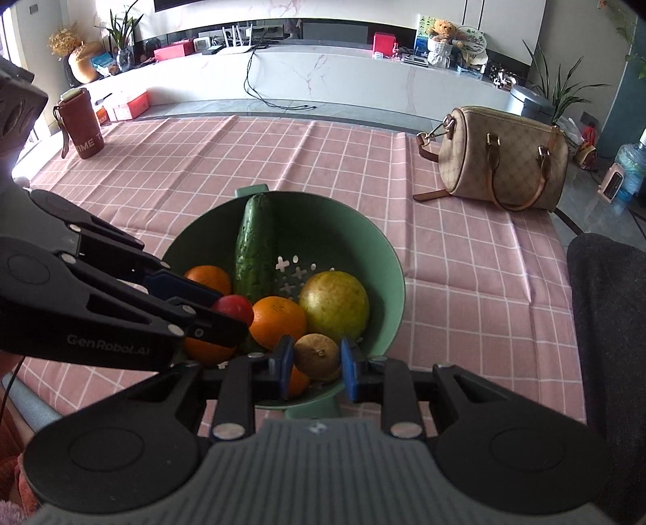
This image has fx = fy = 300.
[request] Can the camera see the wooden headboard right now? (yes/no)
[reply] No.
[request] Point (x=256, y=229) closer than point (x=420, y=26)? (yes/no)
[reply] Yes.
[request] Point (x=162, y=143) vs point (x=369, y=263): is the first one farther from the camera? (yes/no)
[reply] Yes.
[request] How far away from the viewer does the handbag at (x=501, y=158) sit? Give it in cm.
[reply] 34
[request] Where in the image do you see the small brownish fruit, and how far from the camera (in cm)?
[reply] (x=317, y=355), 14 centimetres
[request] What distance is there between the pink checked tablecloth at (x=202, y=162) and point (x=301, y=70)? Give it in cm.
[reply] 131
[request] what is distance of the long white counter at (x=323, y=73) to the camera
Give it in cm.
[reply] 137
